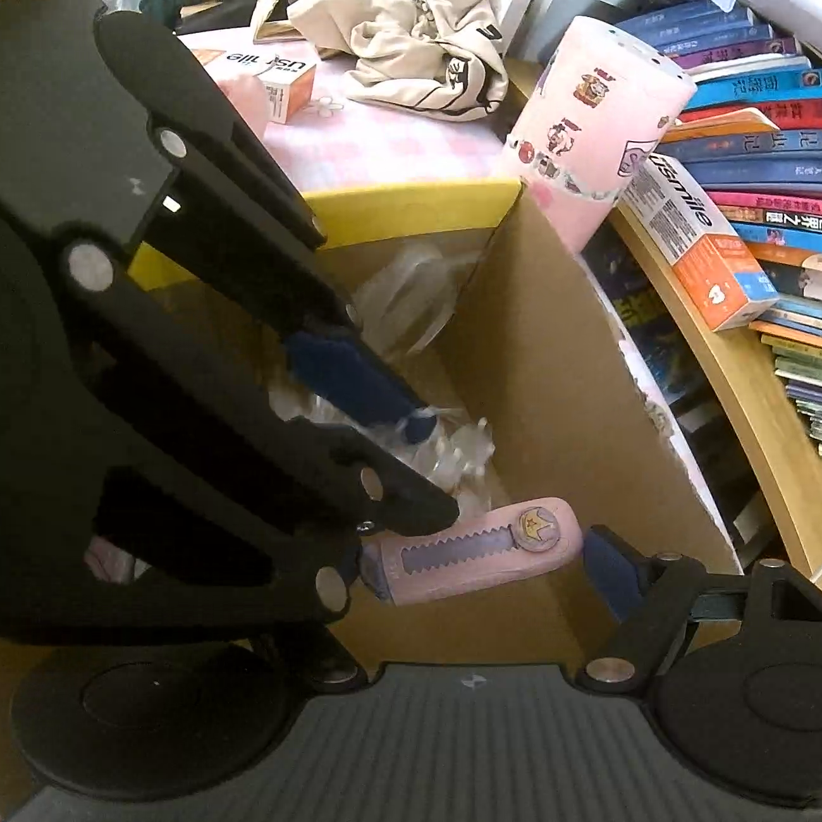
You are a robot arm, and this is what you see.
The real-world width of the pink utility knife at pixel (486, 550) is close to 21 mm.
The estimate for the length of the pink utility knife at pixel (486, 550) is 68 mm.
The nearer to the camera, of the crumpled cloth at pixel (422, 57) and the pink utility knife at pixel (486, 550), is the pink utility knife.
